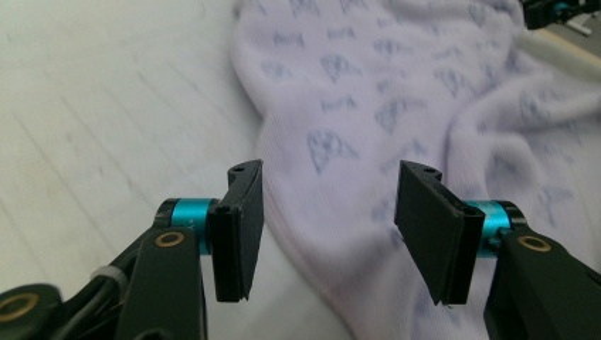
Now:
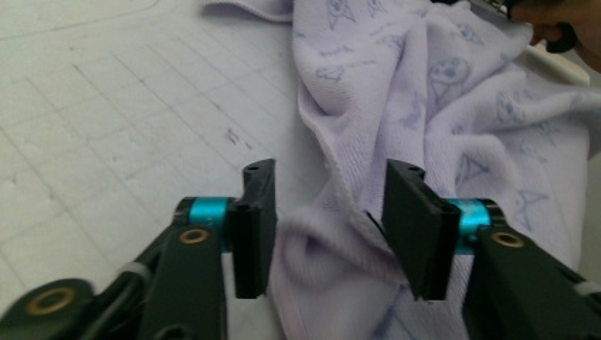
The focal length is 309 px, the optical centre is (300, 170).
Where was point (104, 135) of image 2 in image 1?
[166, 134]
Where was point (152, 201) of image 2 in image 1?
[209, 191]
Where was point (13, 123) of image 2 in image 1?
[95, 124]
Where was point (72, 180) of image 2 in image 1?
[144, 172]
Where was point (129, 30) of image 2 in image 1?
[181, 41]
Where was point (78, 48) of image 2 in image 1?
[140, 59]
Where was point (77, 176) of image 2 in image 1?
[147, 168]
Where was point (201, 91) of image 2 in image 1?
[245, 95]
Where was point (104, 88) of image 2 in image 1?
[163, 93]
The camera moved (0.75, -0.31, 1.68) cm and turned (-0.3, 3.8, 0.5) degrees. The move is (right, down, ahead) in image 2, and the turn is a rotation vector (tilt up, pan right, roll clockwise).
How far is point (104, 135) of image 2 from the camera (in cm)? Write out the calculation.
Match in image 1: (166, 134)
Lens distortion: small
Without the rotation = (166, 134) rotated by (0.3, -3.8, -0.5) degrees = (140, 132)
Disparity in x = 140 - 104 = 36 px
Pixels from centre = 140 - 300 = -160 px
Depth = (focal length * move right - pixels from centre * move ahead) / disparity = (309 * 0.75 - (-160) * 1.68) / 36 = (231.75 - (-268.8)) / 36 = 500.55 / 36 = 13.9 cm
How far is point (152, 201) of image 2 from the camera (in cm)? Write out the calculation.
Match in image 1: (209, 191)
Lens distortion: small
Without the rotation = (209, 191) rotated by (0.3, -3.8, -0.5) degrees = (186, 191)
Disparity in x = 186 - 152 = 34 px
Pixels from centre = 186 - 300 = -114 px
Depth = (focal length * move right - pixels from centre * move ahead) / disparity = (309 * 0.75 - (-114) * 1.68) / 34 = (231.75 - (-191.52)) / 34 = 423.27 / 34 = 12.4 cm
